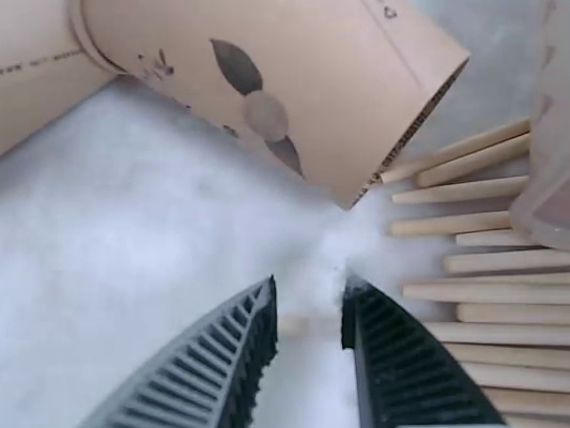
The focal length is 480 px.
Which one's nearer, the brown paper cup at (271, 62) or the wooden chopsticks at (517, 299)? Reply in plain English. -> The brown paper cup sits closer.
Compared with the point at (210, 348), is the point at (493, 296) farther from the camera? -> yes
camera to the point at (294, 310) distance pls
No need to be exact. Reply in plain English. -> Estimated at 149 mm.
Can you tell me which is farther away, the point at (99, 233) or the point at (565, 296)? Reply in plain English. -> It's the point at (99, 233).
